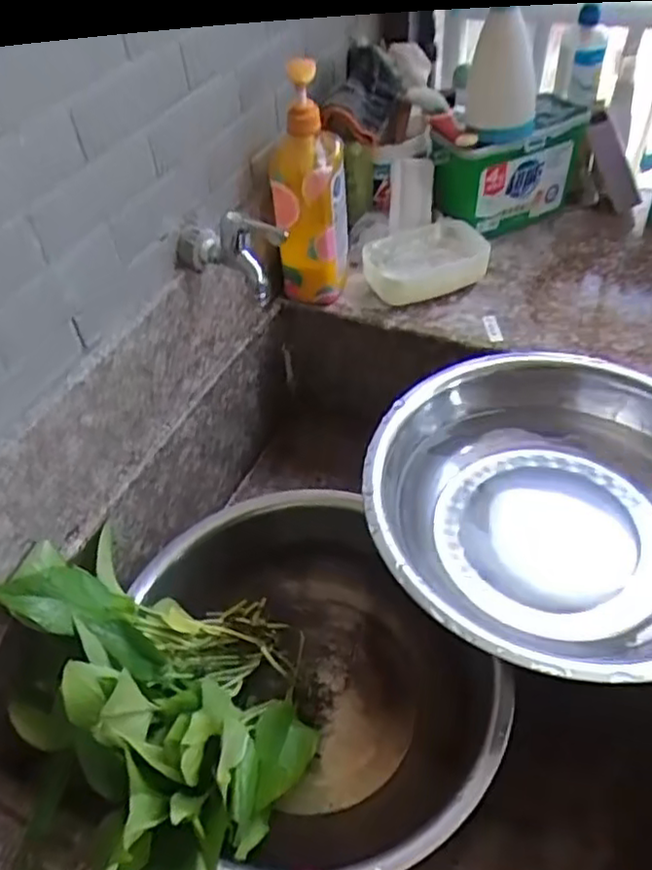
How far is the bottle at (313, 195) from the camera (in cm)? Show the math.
Opposite edges: (301, 57), (313, 304)
Real span ≈ 27.6 cm
Span in pixels = √((313 − 301)² + (304 − 57)²) = 247 px
Focal length ≈ 680 px
Distance from the camera = focal length × real span ÷ span in pixels = 680 × 27.6 ÷ 247 = 76.0 cm
